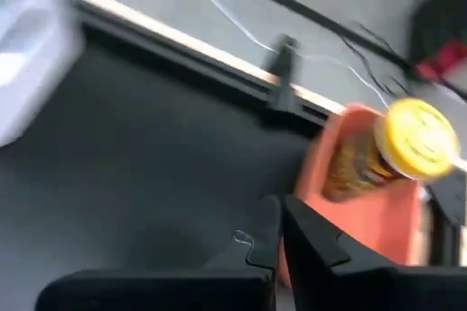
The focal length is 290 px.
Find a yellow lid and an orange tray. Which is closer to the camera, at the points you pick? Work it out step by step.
Yellow lid: at (419, 145), depth ~ 17.1 cm
Orange tray: at (378, 217), depth ~ 26.0 cm
Compare the depths: 17.1 < 26.0
Closer to the camera: yellow lid
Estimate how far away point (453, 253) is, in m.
0.270
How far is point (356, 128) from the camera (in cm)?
23.1
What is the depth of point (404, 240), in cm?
23.7
